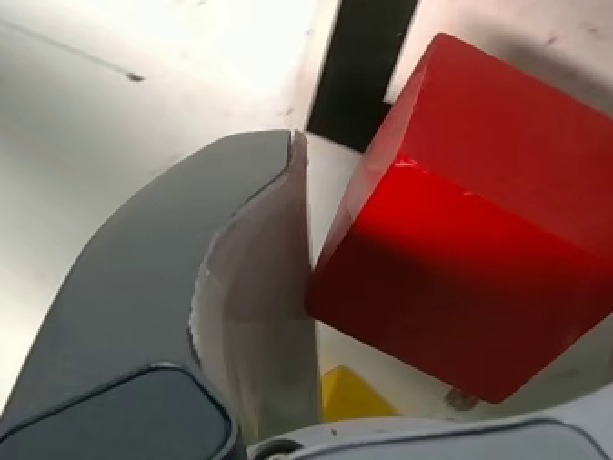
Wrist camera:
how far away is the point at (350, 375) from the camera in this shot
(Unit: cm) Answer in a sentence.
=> Looking through the camera, the point at (350, 375) is about 24.8 cm away.
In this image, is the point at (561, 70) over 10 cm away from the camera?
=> Yes.
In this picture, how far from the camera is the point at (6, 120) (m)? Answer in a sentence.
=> The estimated depth of the point at (6, 120) from the camera is 0.233 m.
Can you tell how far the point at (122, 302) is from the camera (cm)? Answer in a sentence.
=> From where the picture was taken, the point at (122, 302) is about 8.4 cm away.
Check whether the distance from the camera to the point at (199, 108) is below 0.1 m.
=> No.
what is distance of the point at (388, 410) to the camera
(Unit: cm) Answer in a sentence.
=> The range from the camera to the point at (388, 410) is 25.1 cm.
